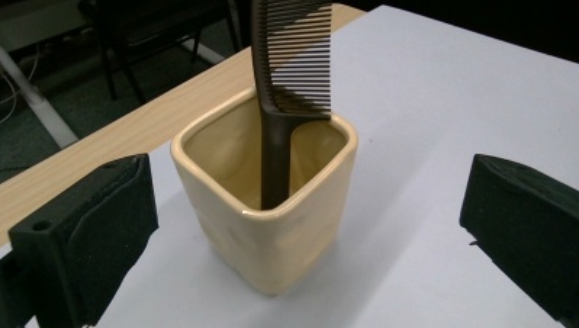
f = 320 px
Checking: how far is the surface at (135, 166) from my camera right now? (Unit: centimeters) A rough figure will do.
9 cm.
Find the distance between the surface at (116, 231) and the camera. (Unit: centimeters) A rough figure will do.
7 cm.
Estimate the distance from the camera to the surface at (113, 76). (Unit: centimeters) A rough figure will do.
151 cm.
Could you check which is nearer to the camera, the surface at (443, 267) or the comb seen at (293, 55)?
The comb seen at (293, 55).
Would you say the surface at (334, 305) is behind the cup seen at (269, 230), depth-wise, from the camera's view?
Yep.
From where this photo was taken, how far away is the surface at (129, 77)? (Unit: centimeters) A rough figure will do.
105 cm.
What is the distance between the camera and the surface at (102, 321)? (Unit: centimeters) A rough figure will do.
21 cm.
